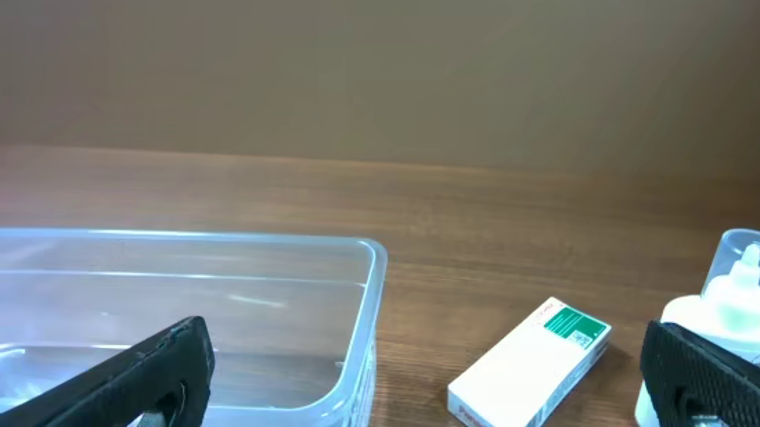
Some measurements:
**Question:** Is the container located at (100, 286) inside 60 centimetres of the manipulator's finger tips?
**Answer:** Yes.

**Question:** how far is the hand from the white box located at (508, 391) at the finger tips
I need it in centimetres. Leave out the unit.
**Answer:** 20.8

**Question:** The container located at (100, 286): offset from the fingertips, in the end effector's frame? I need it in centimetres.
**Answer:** left by 24.6, down by 13.5, forward by 18.6

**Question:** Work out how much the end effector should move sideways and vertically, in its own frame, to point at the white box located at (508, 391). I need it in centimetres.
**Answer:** right by 4.2, down by 16.2

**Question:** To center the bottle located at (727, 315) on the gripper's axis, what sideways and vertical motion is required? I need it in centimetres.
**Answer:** right by 14.4, down by 8.5

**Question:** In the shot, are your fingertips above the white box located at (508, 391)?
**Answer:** Yes.

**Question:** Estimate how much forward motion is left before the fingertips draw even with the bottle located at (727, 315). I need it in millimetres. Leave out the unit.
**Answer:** 103

